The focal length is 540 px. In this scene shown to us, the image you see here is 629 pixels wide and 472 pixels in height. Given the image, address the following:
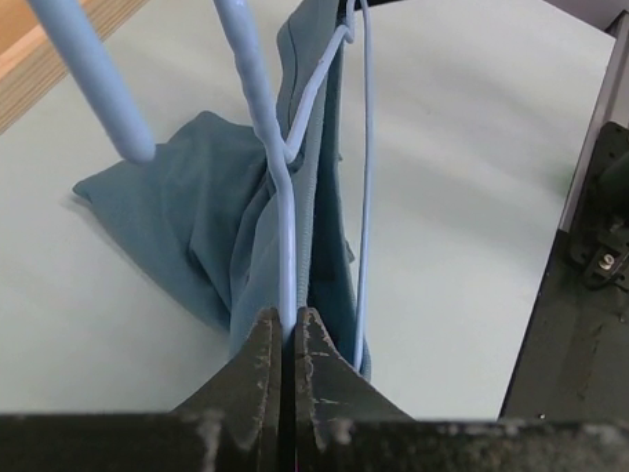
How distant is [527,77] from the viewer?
0.62 meters

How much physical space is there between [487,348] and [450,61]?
12.87 inches

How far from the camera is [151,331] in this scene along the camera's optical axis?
15.69 inches

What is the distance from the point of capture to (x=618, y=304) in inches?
19.74

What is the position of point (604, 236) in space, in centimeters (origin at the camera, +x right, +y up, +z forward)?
(27.7, -0.1, 52.0)

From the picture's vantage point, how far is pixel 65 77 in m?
0.49

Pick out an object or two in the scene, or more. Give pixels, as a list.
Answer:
- hanger (260,89)

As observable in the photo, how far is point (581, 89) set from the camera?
2.093 ft

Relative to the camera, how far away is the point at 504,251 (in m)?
0.50

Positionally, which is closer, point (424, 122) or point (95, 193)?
point (95, 193)

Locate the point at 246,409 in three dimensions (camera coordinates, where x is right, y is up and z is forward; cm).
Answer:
(-1.0, -2.6, 8.0)

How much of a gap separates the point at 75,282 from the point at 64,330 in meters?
0.04

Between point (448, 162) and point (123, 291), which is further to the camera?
point (448, 162)

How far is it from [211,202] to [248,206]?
1.19 inches

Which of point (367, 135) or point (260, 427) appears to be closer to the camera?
point (260, 427)

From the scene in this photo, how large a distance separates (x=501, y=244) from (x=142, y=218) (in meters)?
0.32

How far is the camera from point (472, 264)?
0.49 m

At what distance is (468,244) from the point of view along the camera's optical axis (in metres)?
0.50
